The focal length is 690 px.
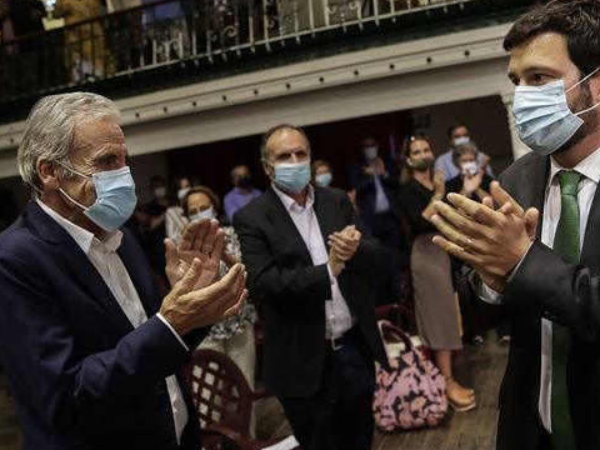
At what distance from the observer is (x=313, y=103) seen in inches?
272

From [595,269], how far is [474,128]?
8.57m

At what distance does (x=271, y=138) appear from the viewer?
2902 mm

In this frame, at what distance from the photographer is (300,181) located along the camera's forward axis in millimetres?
2784

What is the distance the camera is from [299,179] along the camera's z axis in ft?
9.12

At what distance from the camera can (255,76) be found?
692 cm

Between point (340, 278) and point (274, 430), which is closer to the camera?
point (340, 278)

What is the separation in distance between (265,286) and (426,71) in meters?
4.40

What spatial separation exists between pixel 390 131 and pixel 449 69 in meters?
3.51

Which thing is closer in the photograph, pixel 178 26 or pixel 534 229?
pixel 534 229

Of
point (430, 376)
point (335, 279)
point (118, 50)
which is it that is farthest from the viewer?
point (118, 50)

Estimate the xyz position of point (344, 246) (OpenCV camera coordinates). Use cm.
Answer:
(16, 8, 243)

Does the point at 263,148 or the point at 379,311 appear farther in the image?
the point at 379,311

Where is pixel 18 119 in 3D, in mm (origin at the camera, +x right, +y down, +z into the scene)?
(-3344, -1253, 8282)

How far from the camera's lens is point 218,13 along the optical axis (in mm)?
7297

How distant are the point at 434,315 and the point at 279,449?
1.85 m

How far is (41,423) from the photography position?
4.95ft

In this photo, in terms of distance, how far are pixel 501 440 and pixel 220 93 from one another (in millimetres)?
6006

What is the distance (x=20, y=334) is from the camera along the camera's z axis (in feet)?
4.73

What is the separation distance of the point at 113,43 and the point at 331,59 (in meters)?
2.81

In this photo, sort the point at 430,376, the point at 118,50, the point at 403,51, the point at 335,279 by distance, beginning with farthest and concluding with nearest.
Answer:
the point at 118,50 → the point at 403,51 → the point at 430,376 → the point at 335,279

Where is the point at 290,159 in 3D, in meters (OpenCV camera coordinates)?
(-0.04, -0.27, 2.81)

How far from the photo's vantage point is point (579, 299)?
1.17 m
